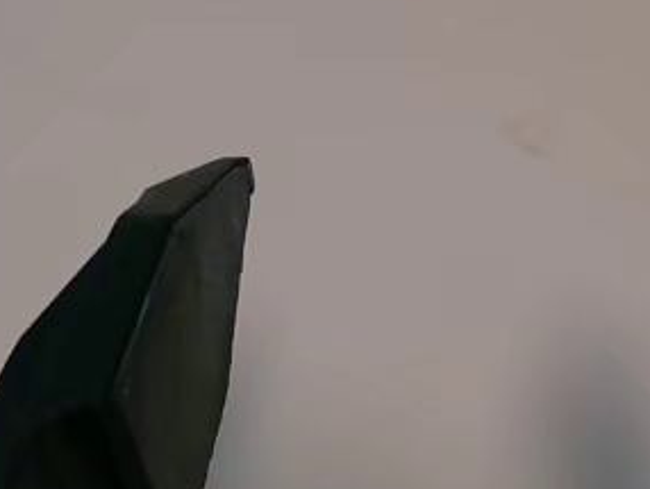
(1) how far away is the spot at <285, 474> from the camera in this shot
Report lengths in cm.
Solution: 18.6 centimeters.
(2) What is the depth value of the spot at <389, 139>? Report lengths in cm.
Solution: 23.6 centimeters.
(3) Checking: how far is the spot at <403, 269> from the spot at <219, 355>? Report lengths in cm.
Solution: 10.3 centimeters.
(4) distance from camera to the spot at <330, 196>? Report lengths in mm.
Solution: 226 millimeters.
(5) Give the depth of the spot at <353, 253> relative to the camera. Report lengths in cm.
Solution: 21.6 centimeters.
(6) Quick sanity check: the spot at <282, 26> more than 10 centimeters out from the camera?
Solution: Yes.
